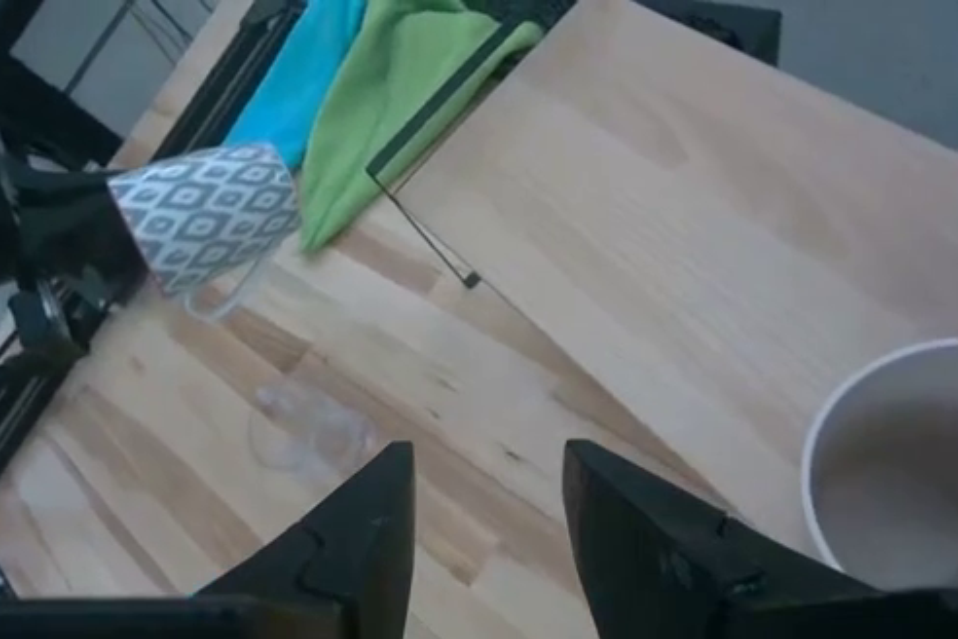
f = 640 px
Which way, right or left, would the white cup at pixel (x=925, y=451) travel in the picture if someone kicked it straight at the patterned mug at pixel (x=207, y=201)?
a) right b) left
b) left
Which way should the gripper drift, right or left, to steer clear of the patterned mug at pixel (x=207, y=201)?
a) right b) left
a) right
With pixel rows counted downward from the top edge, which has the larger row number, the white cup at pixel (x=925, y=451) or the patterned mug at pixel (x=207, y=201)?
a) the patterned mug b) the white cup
b) the white cup
